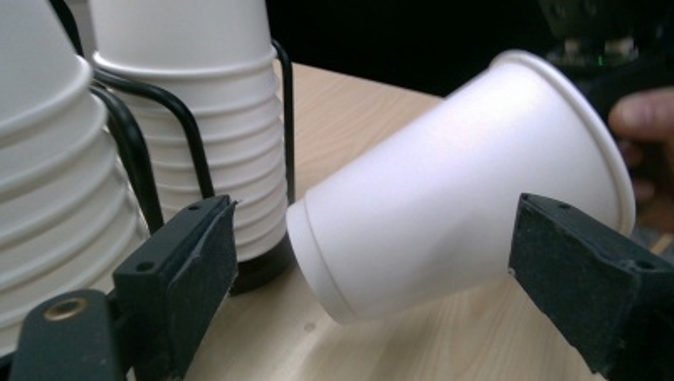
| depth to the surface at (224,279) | 4 inches |
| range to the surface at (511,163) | 5 inches |
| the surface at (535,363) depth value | 8 inches |
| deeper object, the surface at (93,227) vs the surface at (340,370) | the surface at (340,370) |
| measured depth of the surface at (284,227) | 10 inches |
